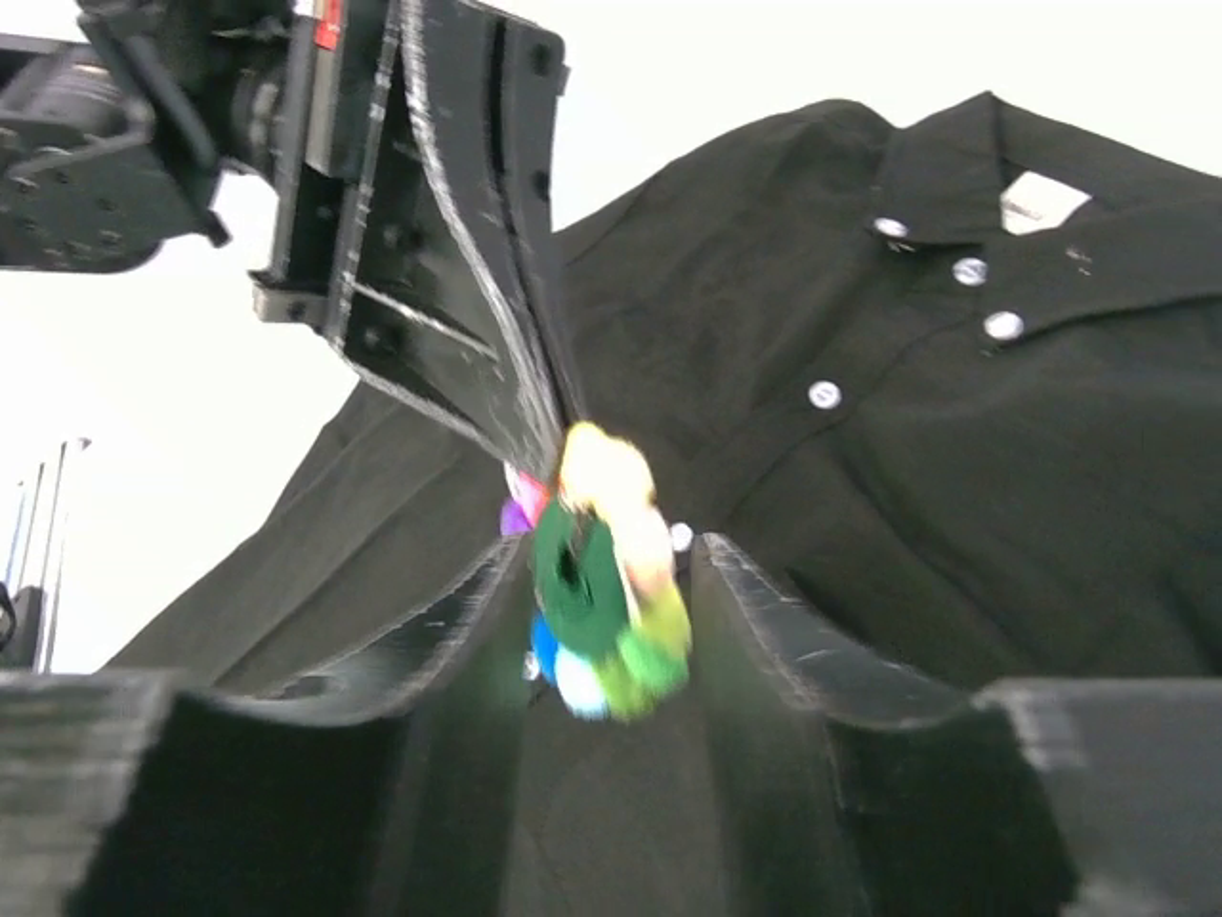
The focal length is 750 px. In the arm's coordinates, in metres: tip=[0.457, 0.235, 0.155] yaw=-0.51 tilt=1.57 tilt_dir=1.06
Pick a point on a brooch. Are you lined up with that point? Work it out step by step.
Brooch: at (602, 574)
Spot straight below the gripper: (641, 576)
Offset right in the picture ~ -0.012 m
Offset up in the picture ~ 0.006 m
Picture right, in the arm's axes = (cos(yaw), sin(yaw)) = (cos(-0.51), sin(-0.51)) = (0.873, -0.488)
Picture up, in the arm's axes = (-sin(yaw), cos(yaw)) = (0.488, 0.873)
Move = offset right * picture right + offset up * picture up = -0.012 * (0.873, -0.488) + 0.006 * (0.488, 0.873) = (-0.008, 0.011) m
Target = tip + move = (0.457, 0.235) + (-0.008, 0.011) = (0.449, 0.246) m
Distance to move = sqrt((-0.008)**2 + 0.011**2) = 0.014 m
Lined up (within 0.02 m)? 0.014 < 0.02, so yes
